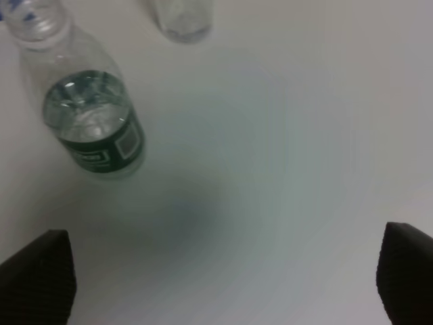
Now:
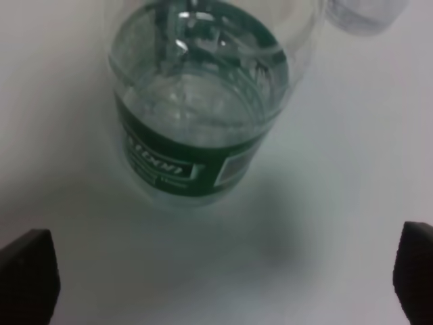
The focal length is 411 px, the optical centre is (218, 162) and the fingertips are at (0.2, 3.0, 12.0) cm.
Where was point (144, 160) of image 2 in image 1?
[82, 159]
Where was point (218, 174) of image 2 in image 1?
[119, 151]
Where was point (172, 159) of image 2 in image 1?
[91, 152]
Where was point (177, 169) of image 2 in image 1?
[97, 156]
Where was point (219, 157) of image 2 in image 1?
[111, 142]
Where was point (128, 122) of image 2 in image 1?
[68, 145]
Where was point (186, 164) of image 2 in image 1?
[98, 152]
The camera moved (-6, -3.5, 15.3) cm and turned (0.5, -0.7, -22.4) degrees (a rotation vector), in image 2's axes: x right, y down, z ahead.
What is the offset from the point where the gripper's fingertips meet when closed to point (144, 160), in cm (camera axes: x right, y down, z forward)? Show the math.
Match in image 1: (82, 159)
Lens distortion: small
Corrected for the turn = (82, 159) rotated by (-0.5, 0.7, 22.4) degrees = (98, 112)
Parallax in y = 112 - 160 = -48 px
Pixels from centre = 112 - 162 = -50 px
Depth = (focal length × move down - pixels from centre × move ahead) / parallax = (411 × (-3.5) - (-50) × 15.3) / (-48) = (-1438.5 - (-765)) / (-48) = -673.5 / (-48) = 14.0 cm
Right of the camera = (x - centre x) × depth / focal length = (144 - 218) × 14.0 / 411 = -2.5 cm
Down from the camera = (y - centre y) × depth / focal length = (160 - 162) × 14.0 / 411 = -0.1 cm
Offset = (right, down, depth) - fingertips = (-2.5, -0.1, 14.0) - (0.2, 3.0, 12.0) = (-2.7, -3.1, 2.0) cm
Is that point where the fingertips would close? no
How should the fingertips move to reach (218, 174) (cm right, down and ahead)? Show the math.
Match in image 1: (119, 151)
Lens distortion: small
Corrected for the turn = (119, 151) rotated by (-0.5, 0.7, 22.4) degrees = (135, 119)
Parallax in x = 135 - 218 = -83 px
Pixels from centre = 135 - 218 = -83 px
Depth = (focal length × move right - pixels from centre × move ahead) / parallax = (411 × (-6) - (-83) × 15.3) / (-83) = (-2466 - (-1269.9)) / (-83) = -1196.1 / (-83) = 14.4 cm
Right of the camera = (x - centre x) × depth / focal length = (218 - 218) × 14.4 / 411 = 0.0 cm
Down from the camera = (y - centre y) × depth / focal length = (174 - 162) × 14.4 / 411 = 0.4 cm
Offset = (right, down, depth) - fingertips = (0.0, 0.4, 14.4) - (0.2, 3.0, 12.0) = (-0.2, -2.6, 2.4) cm
Is that point where the fingertips would close? no
